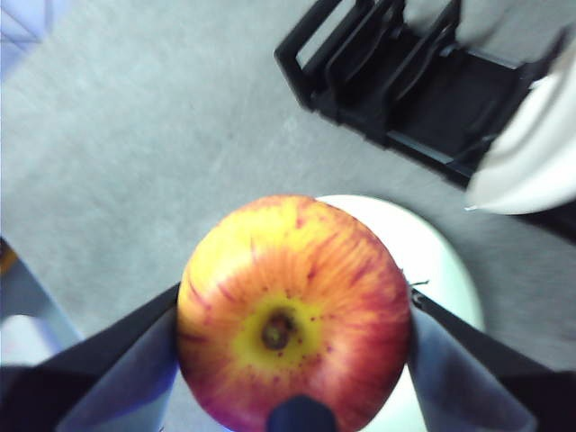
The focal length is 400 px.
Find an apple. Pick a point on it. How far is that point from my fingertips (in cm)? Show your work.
Where the fingertips would meet: at (294, 293), depth ~ 13.4 cm
Apple: at (292, 294), depth ~ 11.0 cm
Forward = object depth - fingertip depth = 11.0 - 13.4 = -2.4 cm
Right of the fingertips ~ 0.0 cm
Down from the fingertips ~ -0.4 cm
Total distance = sqrt(forward**2 + right**2 + down**2) = sqrt((-2.4)**2 + 0.0**2 + (-0.4)**2) = 2.4 cm
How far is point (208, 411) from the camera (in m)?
0.114
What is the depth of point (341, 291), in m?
0.109
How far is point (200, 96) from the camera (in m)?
0.466
